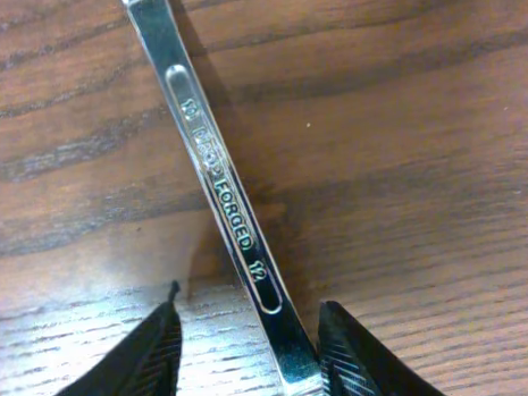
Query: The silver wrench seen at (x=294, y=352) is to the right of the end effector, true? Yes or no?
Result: yes
